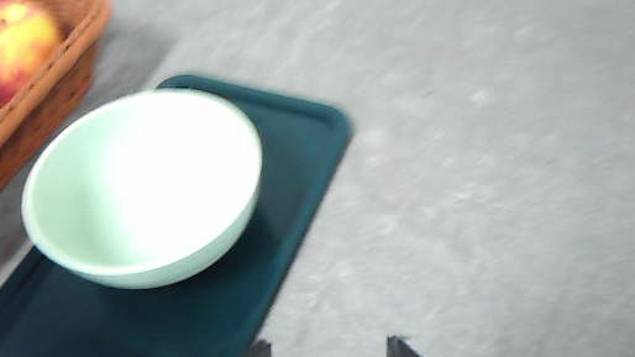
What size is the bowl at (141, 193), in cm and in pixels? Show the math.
Real span ~ 12.8 cm
Edge pixels: (26, 182), (257, 194)
Apparent span = sqrt((257 - 26)**2 + (194 - 182)**2) = 231 px
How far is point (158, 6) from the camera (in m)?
0.525
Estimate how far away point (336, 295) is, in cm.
34.3
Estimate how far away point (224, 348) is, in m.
0.323
